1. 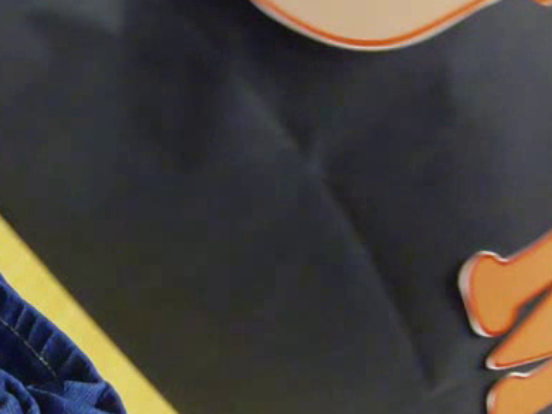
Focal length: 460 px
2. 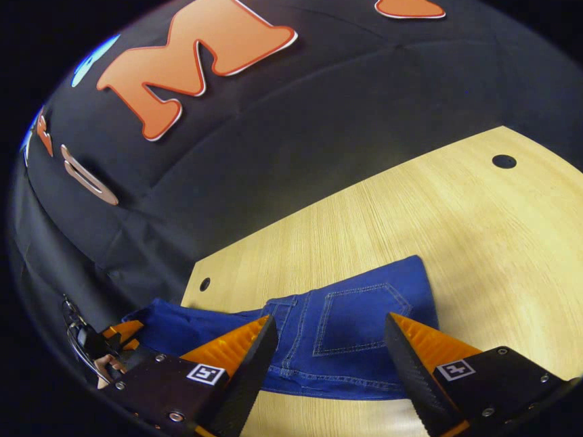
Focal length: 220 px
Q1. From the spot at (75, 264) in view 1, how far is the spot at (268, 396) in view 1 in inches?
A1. 12.0 inches.

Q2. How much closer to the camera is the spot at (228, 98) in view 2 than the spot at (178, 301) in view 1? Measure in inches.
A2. 5.8 inches.

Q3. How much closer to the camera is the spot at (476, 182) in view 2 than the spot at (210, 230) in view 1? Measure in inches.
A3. 6.5 inches.

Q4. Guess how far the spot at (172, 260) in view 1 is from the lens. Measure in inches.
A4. 18.5 inches.

